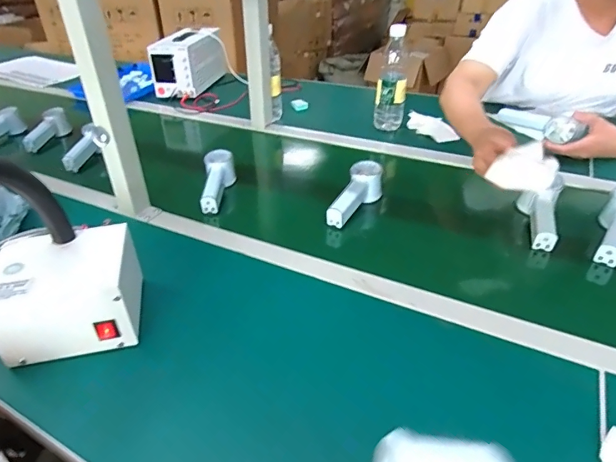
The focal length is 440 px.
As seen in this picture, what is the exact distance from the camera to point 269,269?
0.614m

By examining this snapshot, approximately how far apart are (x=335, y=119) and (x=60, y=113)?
0.854 m

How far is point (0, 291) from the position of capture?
465mm

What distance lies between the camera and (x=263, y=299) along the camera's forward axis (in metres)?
0.584

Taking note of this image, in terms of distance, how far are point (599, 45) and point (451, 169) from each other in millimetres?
423

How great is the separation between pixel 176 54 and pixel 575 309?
1133 mm

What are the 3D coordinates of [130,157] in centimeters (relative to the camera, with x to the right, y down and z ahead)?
(-31.1, -12.9, 74.1)

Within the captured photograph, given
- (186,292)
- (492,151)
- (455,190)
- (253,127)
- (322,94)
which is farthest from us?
(322,94)

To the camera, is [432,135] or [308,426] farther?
[432,135]

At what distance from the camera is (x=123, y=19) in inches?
86.70

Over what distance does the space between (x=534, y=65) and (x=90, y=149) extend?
1.068 metres

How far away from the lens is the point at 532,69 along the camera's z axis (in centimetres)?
110.5

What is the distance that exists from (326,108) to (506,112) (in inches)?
24.83

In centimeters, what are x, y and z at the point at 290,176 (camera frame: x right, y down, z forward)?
(-4.9, -14.8, 120.1)

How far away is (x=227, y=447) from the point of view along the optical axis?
53.4 centimetres

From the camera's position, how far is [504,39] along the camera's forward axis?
1024mm

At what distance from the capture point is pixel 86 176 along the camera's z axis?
990 millimetres

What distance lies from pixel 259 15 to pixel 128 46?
65.28 inches

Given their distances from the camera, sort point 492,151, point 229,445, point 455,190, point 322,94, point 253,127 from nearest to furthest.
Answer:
1. point 229,445
2. point 492,151
3. point 455,190
4. point 253,127
5. point 322,94

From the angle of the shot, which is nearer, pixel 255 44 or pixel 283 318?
pixel 283 318

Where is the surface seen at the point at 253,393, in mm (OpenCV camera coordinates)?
(-71, 208, 555)

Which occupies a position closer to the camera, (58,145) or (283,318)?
(283,318)

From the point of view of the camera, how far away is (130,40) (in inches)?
89.70
